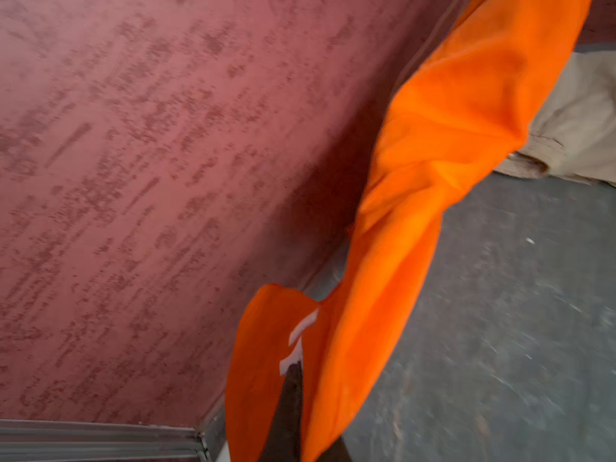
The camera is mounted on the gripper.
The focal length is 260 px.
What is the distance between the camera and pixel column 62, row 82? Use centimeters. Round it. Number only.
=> 26
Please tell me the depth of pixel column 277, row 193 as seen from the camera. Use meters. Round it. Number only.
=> 0.47
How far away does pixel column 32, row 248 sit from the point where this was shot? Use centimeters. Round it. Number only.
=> 30
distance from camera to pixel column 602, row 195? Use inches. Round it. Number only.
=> 16
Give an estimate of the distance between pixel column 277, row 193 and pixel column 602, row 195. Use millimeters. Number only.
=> 519
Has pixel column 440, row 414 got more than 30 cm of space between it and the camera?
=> Yes.
